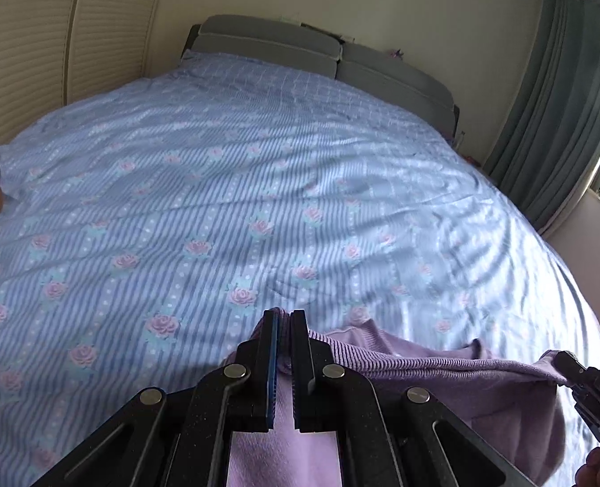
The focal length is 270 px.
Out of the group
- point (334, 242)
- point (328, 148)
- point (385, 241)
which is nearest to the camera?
point (334, 242)

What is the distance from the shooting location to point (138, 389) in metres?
0.134

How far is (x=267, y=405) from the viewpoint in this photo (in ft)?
0.212

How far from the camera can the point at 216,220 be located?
0.262 m

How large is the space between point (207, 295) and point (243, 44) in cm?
163.4

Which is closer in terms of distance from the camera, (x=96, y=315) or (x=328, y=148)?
(x=96, y=315)

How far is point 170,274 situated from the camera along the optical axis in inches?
7.86

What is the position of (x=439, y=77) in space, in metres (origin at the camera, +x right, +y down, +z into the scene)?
(1.088, -1.263, 1.611)

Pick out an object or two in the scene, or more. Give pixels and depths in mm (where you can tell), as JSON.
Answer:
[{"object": "purple sweater", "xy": [442, 369]}, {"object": "bed", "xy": [242, 196], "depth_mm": 310}]

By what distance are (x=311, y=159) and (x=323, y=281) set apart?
0.269m

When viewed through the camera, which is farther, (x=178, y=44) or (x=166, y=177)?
(x=178, y=44)

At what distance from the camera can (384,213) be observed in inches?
14.91

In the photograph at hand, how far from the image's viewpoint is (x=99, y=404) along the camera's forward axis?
0.377ft

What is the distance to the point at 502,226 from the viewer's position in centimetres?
59.6

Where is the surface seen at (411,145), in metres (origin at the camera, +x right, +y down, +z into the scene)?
(0.410, -0.358, 0.897)

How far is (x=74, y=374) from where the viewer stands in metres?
0.120

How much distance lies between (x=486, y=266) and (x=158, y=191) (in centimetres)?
48.8

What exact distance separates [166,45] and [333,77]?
1.250 meters
